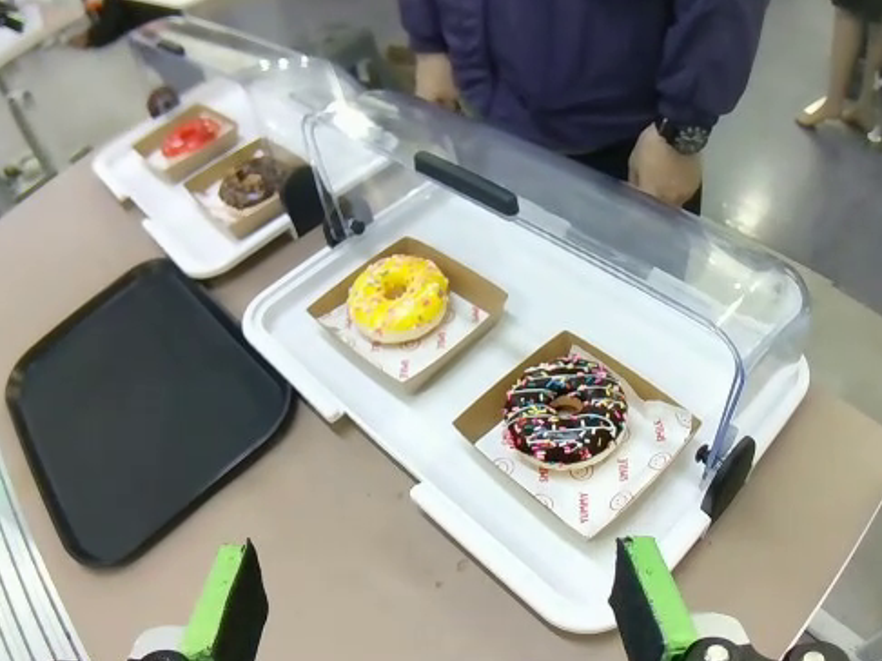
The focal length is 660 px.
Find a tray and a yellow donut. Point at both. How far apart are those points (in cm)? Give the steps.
Tray: pixel (137, 400), depth ≈ 59.3 cm
Yellow donut: pixel (400, 296), depth ≈ 58.9 cm
Gap in the image plane ≈ 28.8 cm
Depth gap = 59.3 − 58.9 = 0.4 cm
Total distance = √(gap in the image plane² + depth gap²) = √(28.8² + 0.4²) = 28.8 cm
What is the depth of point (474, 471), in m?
0.49
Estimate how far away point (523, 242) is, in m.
0.66
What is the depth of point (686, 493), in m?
0.45
